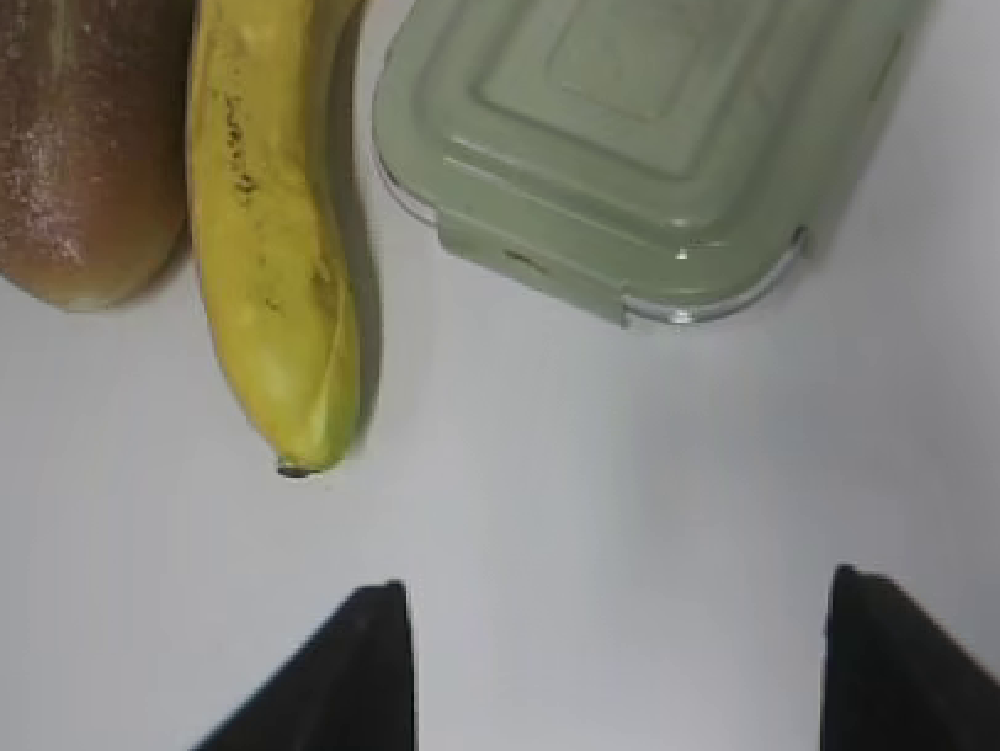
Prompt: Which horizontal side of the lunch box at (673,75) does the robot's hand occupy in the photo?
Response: left

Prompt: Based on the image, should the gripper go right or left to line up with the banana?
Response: left

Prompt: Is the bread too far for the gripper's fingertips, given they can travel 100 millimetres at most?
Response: yes

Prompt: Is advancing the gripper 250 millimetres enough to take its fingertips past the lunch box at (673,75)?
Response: yes

